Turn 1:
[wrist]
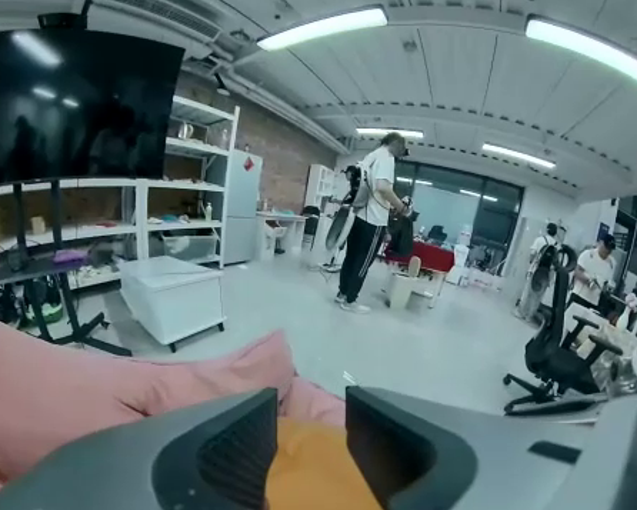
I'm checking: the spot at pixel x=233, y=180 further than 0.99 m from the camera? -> Yes.
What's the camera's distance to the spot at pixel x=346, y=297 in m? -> 2.17 m.
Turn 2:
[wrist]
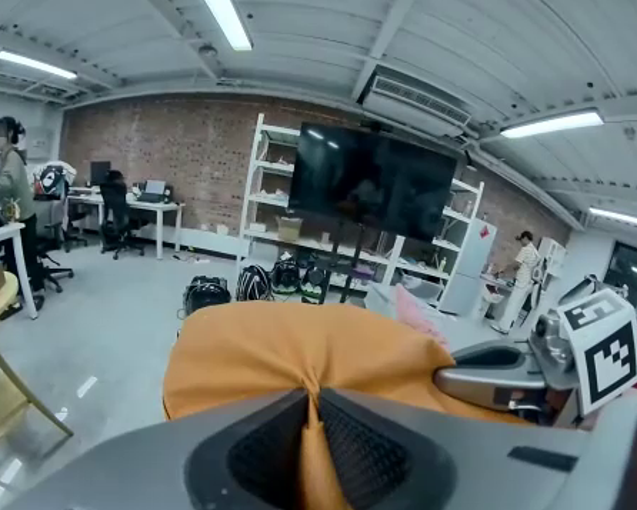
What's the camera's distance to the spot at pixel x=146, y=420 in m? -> 0.68 m.
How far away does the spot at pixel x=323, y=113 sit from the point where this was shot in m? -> 2.89 m.
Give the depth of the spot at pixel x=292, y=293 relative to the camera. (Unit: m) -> 2.44 m.
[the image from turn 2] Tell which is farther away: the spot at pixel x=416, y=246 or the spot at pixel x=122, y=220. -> The spot at pixel x=416, y=246.
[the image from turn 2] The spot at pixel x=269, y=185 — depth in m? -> 3.02 m.
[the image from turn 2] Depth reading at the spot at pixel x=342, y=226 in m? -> 1.86 m.
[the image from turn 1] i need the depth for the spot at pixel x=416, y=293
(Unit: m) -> 3.02 m.
